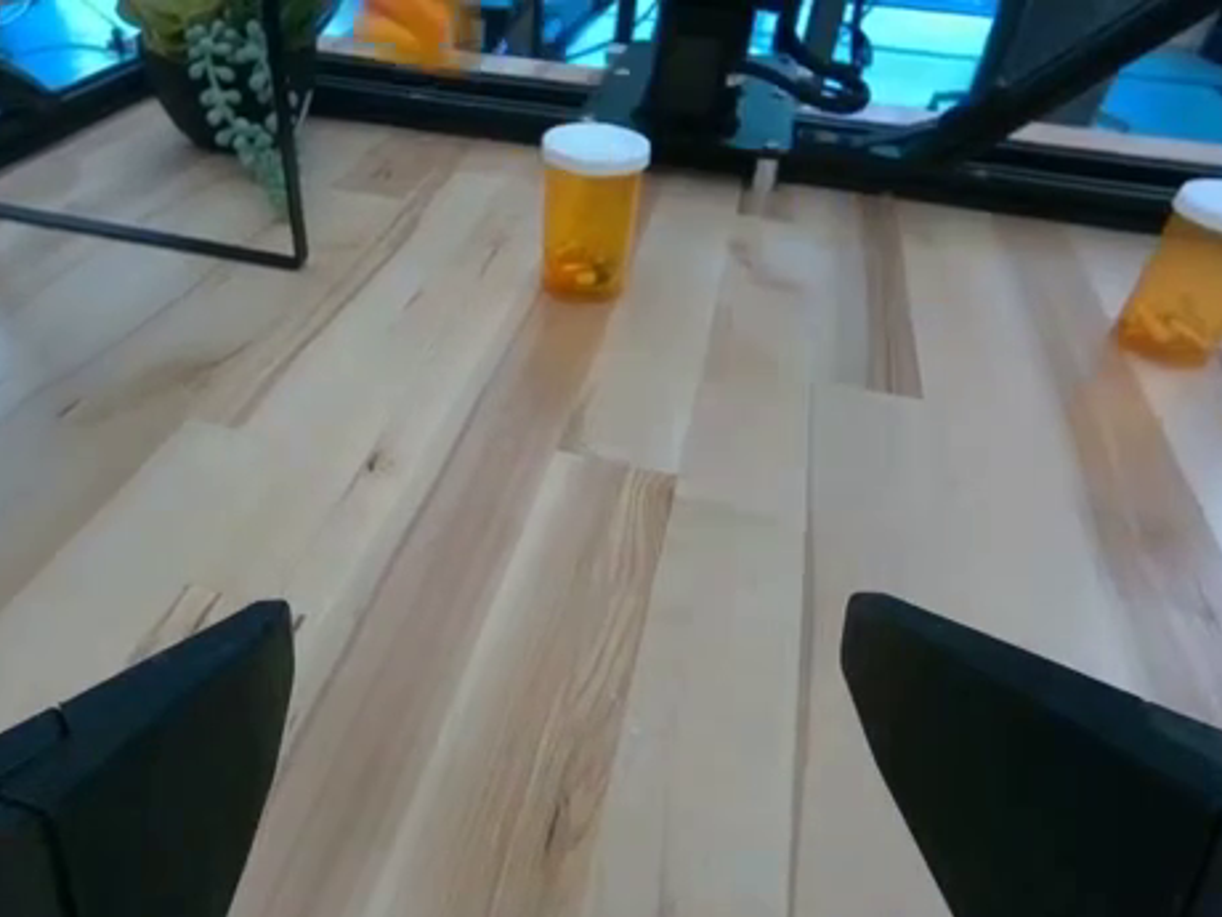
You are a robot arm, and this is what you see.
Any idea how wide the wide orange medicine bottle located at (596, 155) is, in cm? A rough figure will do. 4 centimeters
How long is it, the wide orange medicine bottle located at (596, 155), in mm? 75 millimeters
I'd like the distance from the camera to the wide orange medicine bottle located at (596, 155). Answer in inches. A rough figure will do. 14 inches
